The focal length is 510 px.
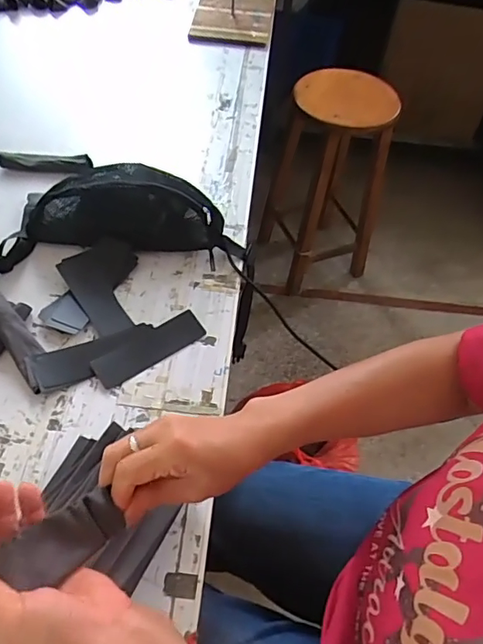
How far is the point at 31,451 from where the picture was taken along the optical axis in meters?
0.57

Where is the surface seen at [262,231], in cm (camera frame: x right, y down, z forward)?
(7.8, -32.9, 184.5)

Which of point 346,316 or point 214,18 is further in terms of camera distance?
point 346,316

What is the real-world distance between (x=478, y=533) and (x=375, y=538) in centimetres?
14.3

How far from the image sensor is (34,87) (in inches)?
48.23

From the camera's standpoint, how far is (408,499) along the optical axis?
1.365 ft

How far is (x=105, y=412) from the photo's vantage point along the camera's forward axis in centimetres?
60.5

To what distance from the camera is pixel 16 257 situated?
72.1 centimetres

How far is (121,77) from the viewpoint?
1.25 metres

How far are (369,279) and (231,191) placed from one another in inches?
39.21

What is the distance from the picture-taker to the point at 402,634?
1.026 feet

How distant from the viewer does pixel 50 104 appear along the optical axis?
1262mm

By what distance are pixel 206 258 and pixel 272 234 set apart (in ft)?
3.68

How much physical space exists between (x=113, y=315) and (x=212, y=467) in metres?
0.36

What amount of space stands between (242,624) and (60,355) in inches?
14.77

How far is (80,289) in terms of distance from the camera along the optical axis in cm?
69.6

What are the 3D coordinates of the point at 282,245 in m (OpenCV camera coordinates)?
(0.149, -0.279, 1.848)

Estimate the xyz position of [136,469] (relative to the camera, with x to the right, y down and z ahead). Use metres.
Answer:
(-0.076, 0.106, 0.364)

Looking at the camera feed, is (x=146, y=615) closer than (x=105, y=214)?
Yes

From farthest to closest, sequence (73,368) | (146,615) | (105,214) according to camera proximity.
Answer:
(105,214) > (73,368) > (146,615)

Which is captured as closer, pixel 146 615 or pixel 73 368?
pixel 146 615

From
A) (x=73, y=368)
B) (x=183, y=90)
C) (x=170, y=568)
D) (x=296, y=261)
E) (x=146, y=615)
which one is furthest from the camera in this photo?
(x=296, y=261)

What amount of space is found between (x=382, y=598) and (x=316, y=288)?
1411mm
